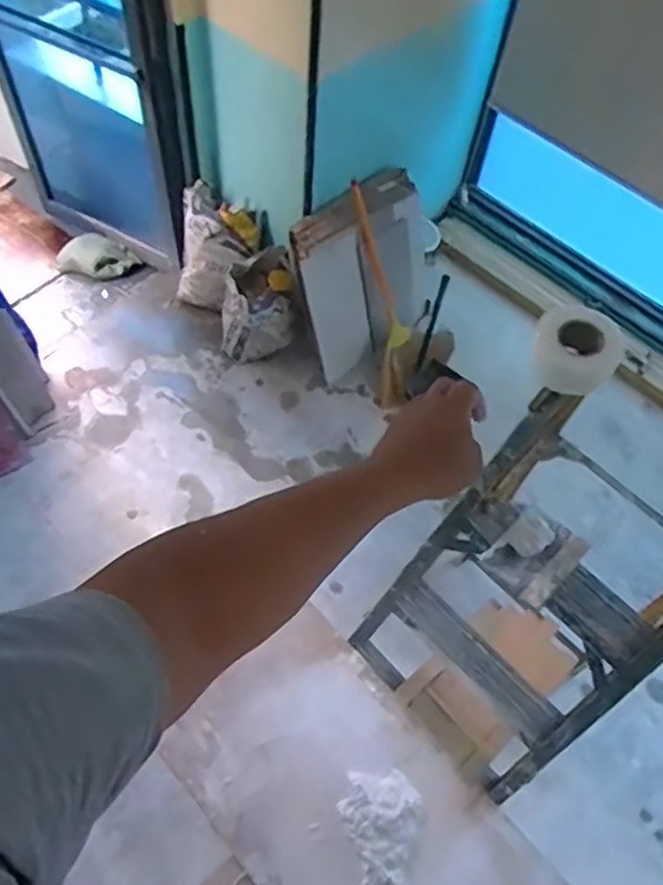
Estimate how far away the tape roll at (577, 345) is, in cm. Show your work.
Endpoints: (532, 350), (624, 350)
Real span ≈ 11.5 cm
Apparent span = 624 - 532 = 92 px
Focal length ≈ 680 px
Depth = focal length * real span / apparent span = 680 * 11.5 / 92 = 85.0 cm
